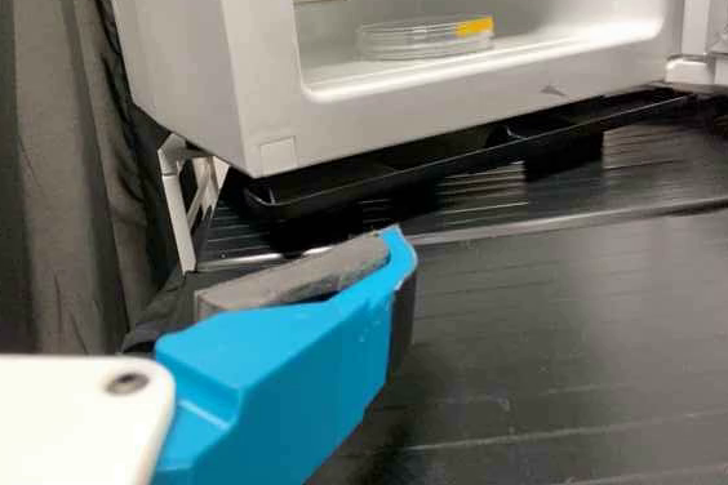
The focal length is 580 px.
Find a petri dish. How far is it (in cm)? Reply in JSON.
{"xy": [426, 36], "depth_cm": 40.5}
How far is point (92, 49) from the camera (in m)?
0.812
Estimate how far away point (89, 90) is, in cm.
82.2
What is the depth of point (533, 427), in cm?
17.4
